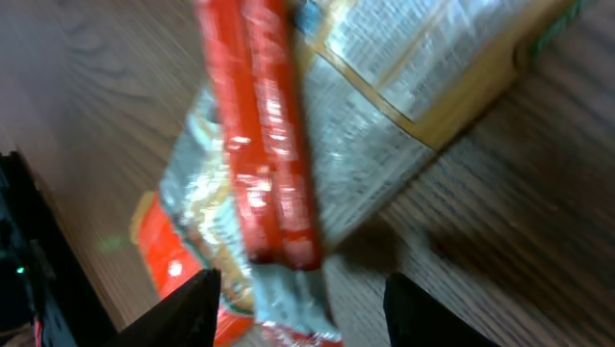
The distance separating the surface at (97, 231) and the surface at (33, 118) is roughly 15.0 cm.
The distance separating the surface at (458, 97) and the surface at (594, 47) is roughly 3.8 cm.
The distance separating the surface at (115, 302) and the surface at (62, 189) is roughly 12.0 cm.
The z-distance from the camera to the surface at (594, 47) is 7.8 cm.
